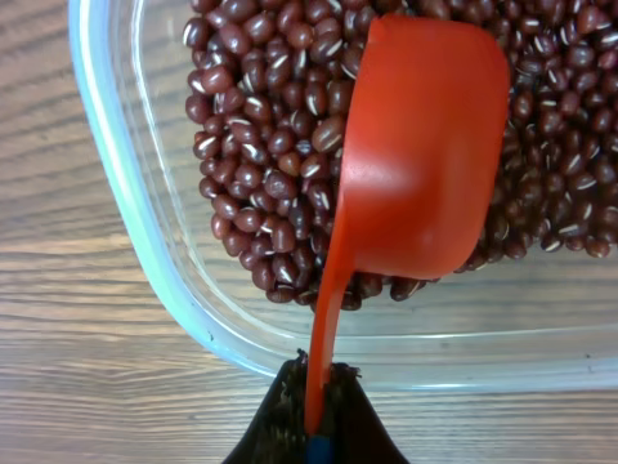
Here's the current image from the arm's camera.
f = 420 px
Pixel <348, 324> further away than pixel <273, 105>?

yes

How far does pixel <376, 77> lie from the point of view of this shot?

9.0 centimetres

What's the camera depth reading for pixel <617, 349>?

16.3 centimetres

